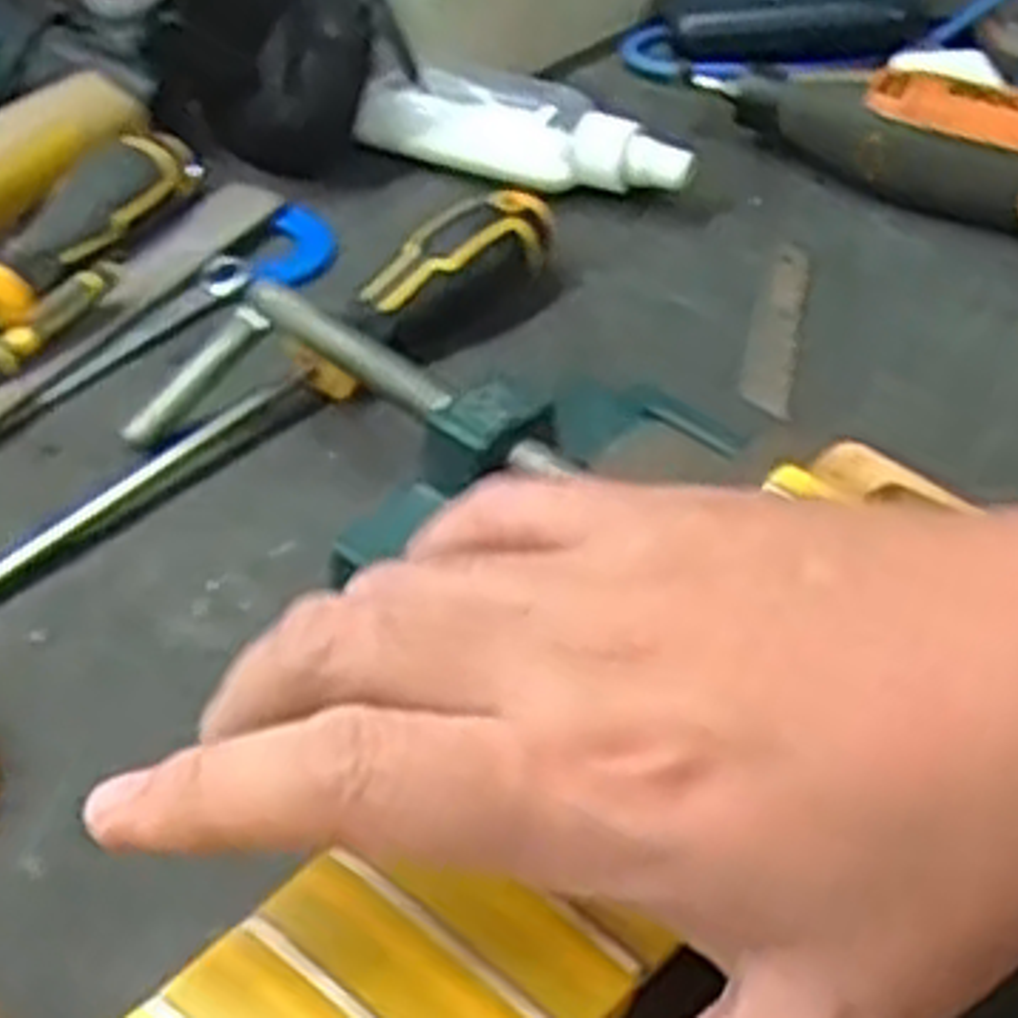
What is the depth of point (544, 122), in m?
0.60
